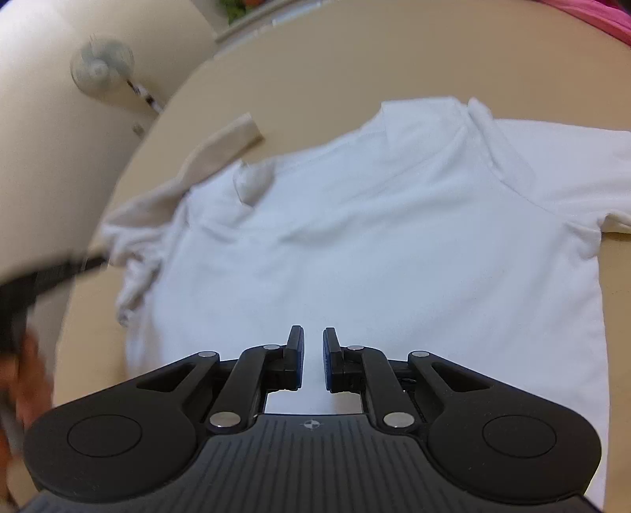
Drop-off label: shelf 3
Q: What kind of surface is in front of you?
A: It is a plain, smooth tan surface, like a tabletop.
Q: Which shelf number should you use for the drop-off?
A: The drop-off should go to shelf 3.
Q: what is distance of the point at <134, 66> to the camera
Measure in millimeters.
A: 1326
Q: Estimate how far from the lens the white shirt @ <375, 236> is. Measure in millimeters.
A: 251
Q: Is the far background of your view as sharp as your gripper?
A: No, the far background is blurrier than the gripper.
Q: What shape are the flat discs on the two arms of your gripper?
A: They are round.
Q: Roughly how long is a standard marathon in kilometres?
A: About 42 kilometres
